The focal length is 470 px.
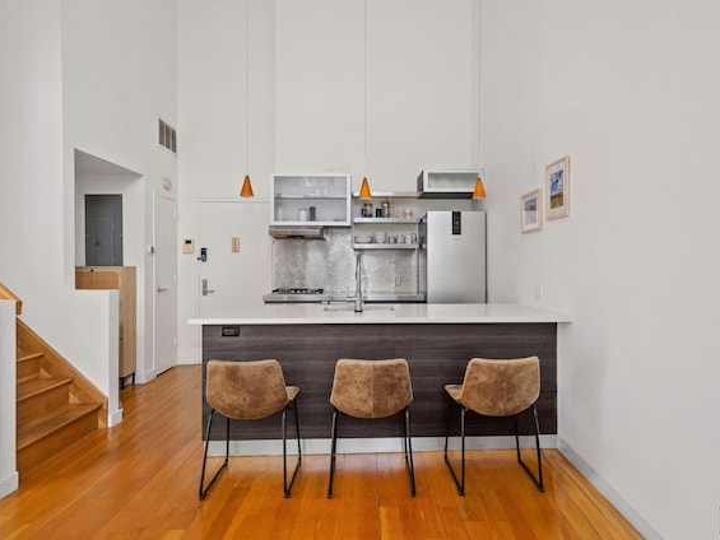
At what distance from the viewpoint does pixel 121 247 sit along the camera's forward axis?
17.0 ft

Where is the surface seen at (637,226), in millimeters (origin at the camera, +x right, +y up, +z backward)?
(1368, 216, -2252)

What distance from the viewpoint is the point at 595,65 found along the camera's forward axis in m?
2.67

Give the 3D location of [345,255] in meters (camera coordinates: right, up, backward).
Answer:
(-0.18, 0.19, -6.04)

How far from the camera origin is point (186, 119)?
6158 millimetres

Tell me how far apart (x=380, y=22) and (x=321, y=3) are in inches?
29.7

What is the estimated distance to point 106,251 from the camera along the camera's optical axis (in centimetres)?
521

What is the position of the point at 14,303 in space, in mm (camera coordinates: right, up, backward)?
(-2039, -200, -2825)

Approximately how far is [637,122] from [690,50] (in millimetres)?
409

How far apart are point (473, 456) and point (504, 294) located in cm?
178

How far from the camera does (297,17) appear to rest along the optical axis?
576cm

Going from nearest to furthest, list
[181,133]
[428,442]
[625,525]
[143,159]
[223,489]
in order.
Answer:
[625,525]
[223,489]
[428,442]
[143,159]
[181,133]

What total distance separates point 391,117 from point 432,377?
3.77 m

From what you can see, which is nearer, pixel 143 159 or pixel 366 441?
pixel 366 441

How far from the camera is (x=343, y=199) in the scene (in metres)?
5.64

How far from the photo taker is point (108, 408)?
12.6ft

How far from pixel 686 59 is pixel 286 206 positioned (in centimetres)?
433

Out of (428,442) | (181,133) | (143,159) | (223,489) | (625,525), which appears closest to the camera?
(625,525)

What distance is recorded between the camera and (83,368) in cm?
389

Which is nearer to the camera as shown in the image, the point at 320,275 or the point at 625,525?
the point at 625,525

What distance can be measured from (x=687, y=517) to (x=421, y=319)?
1.66 meters

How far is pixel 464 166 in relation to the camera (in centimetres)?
578

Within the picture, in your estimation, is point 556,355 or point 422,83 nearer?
point 556,355
